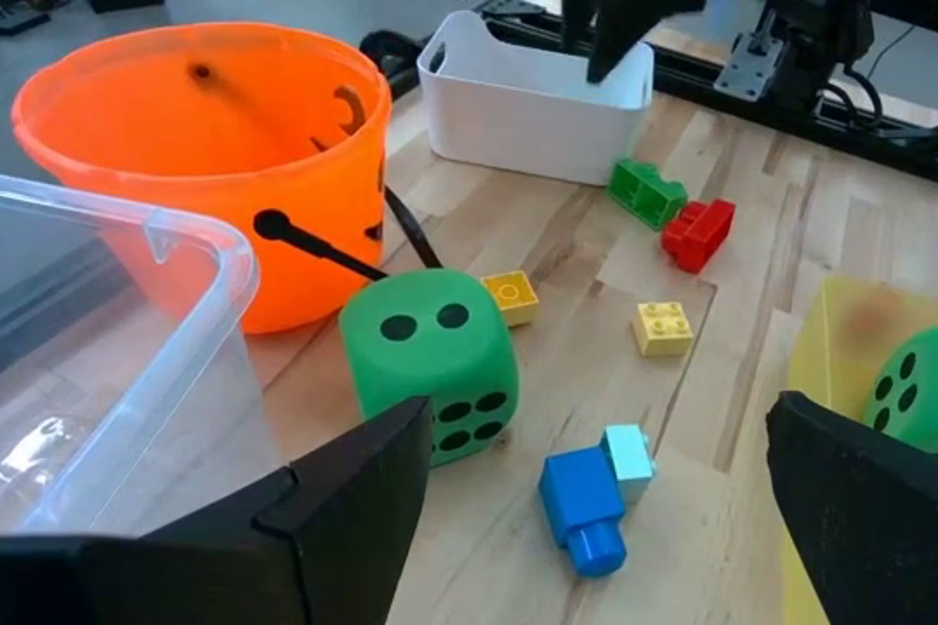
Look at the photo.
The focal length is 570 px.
(1) After an up-down flip of the picture, where would the green die at column 422, row 327 sit relative to the blue brick at column 581, row 493: right or left?
Solution: left
(2) Rotate this image 180 degrees: would the green die at column 422, row 327 then appear lower than the blue brick at column 581, row 493?
Solution: yes
(3) Does nudging the green die at column 422, row 327 on its left side, as the camera sees it, move it farther or closer, relative to the blue brick at column 581, row 493?
Solution: closer
